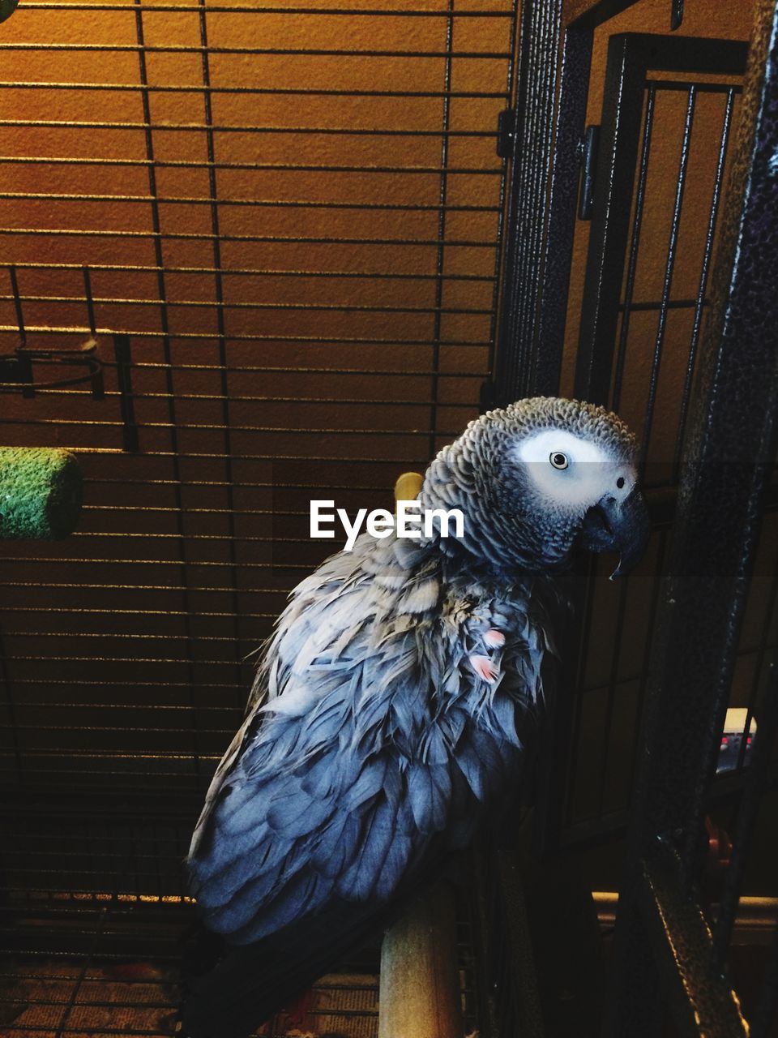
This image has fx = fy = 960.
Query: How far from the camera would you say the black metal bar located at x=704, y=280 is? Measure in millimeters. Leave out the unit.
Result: 367
